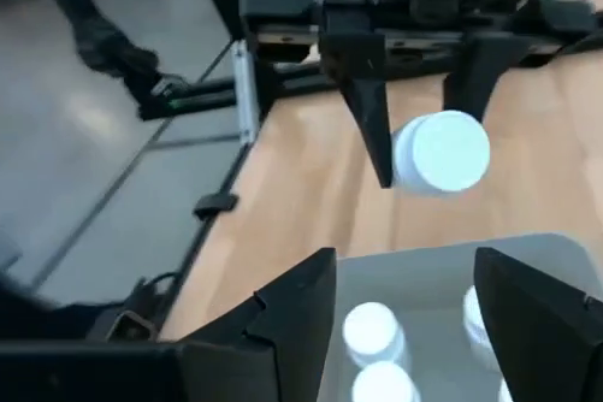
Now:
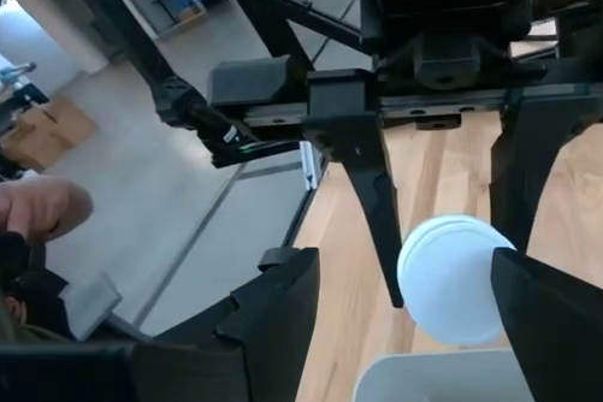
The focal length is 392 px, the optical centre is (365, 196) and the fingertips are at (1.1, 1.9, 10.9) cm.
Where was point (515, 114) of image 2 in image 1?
[471, 49]
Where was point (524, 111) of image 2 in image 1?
[478, 45]
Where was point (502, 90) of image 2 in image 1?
[460, 33]
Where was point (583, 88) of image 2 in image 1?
[513, 36]
